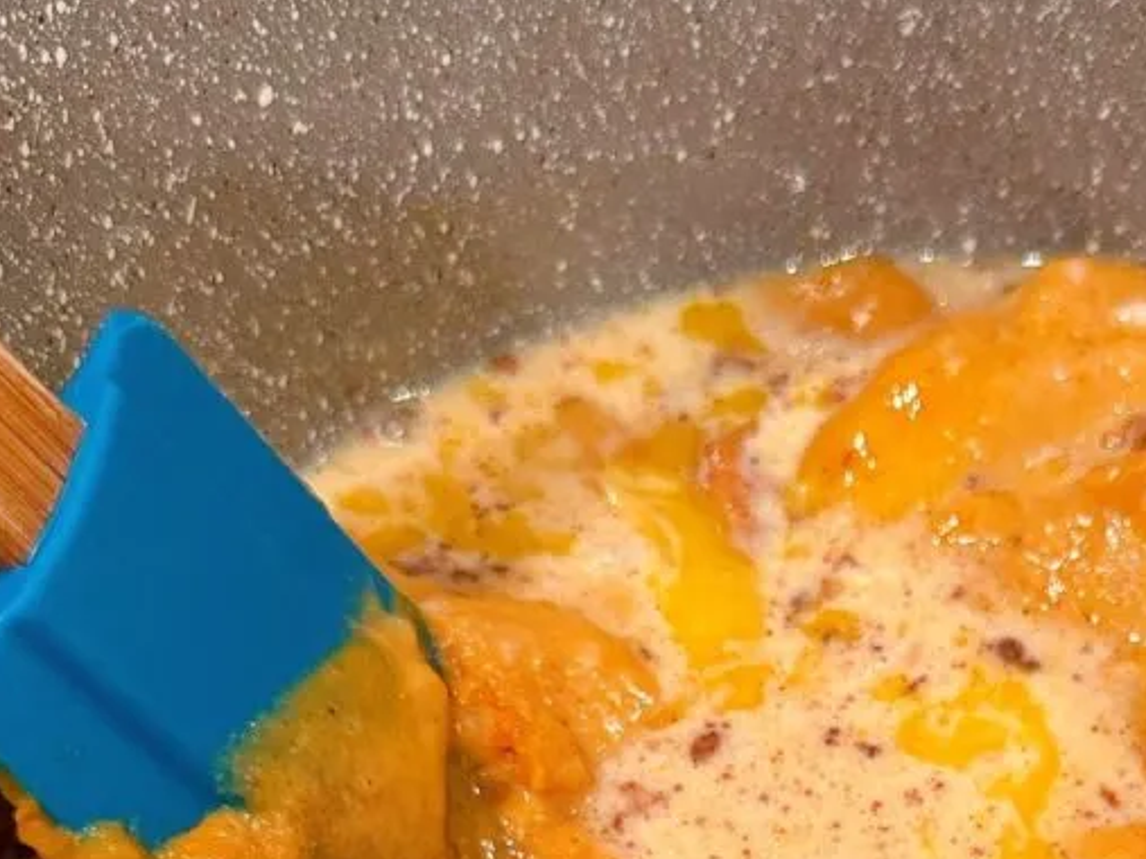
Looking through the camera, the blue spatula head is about 35.3 cm away.
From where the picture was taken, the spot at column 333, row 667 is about 37.9 cm away.
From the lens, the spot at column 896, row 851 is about 41.4 cm away.
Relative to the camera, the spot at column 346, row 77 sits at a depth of 42.4 cm.
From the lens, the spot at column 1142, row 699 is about 42.8 cm away.
